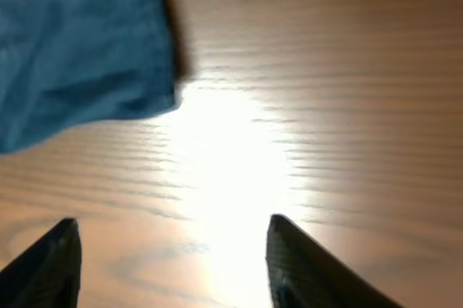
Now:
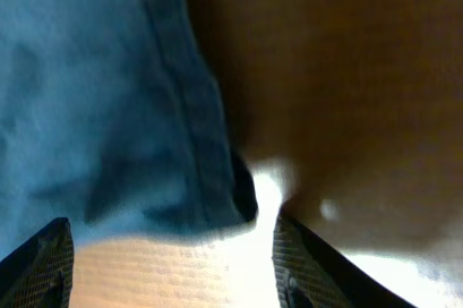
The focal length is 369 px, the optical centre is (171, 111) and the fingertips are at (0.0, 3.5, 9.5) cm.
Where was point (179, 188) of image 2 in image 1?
[138, 91]
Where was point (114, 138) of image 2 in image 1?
[103, 62]
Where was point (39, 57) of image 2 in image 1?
[63, 10]
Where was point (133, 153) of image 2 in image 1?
[113, 71]
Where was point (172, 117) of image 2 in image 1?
[140, 54]
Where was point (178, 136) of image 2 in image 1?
[141, 64]
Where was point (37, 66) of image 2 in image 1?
[61, 15]
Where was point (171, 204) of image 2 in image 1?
[132, 99]
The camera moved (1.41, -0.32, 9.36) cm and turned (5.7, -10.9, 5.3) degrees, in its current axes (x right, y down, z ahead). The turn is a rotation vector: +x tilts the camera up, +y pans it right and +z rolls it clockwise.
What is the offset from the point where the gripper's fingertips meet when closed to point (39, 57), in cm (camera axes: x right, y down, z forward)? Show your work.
Same point in image 1: (63, 10)
Lens distortion: small
Corrected for the turn = (63, 10) rotated by (-5.7, 10.9, -5.3) degrees = (131, 58)
Shift in x = 131 - 39 = 92 px
Pixels from centre = 131 - 171 = -40 px
Depth = (focal length * move right - pixels from centre * move ahead) / shift = (369 * 1.41 - (-40) * 9.36) / 92 = (520.29 - (-374.4)) / 92 = 894.69 / 92 = 9.7 cm
Right of the camera = (x - centre x) * depth / focal length = (39 - 171) * 9.7 / 369 = -3.5 cm
Down from the camera = (y - centre y) * depth / focal length = (57 - 111) * 9.7 / 369 = -1.4 cm
From the fingertips = (right, down, depth) - fingertips = (-3.5, -1.4, 9.7) - (0.0, 3.5, 9.5) = (-3.5, -4.9, 0.2) cm
Between the fingers? no
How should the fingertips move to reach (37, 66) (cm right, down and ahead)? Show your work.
Same point in image 1: (61, 15)
Lens distortion: small
Corrected for the turn = (61, 15) rotated by (-5.7, 10.9, -5.3) degrees = (129, 63)
Shift in x = 129 - 37 = 92 px
Pixels from centre = 129 - 171 = -42 px
Depth = (focal length * move right - pixels from centre * move ahead) / shift = (369 * 1.41 - (-42) * 9.36) / 92 = (520.29 - (-393.12)) / 92 = 913.41 / 92 = 9.9 cm
Right of the camera = (x - centre x) * depth / focal length = (37 - 171) * 9.9 / 369 = -3.6 cm
Down from the camera = (y - centre y) * depth / focal length = (66 - 111) * 9.9 / 369 = -1.2 cm
From the fingertips = (right, down, depth) - fingertips = (-3.6, -1.2, 9.9) - (0.0, 3.5, 9.5) = (-3.6, -4.7, 0.4) cm
Between the fingers? no
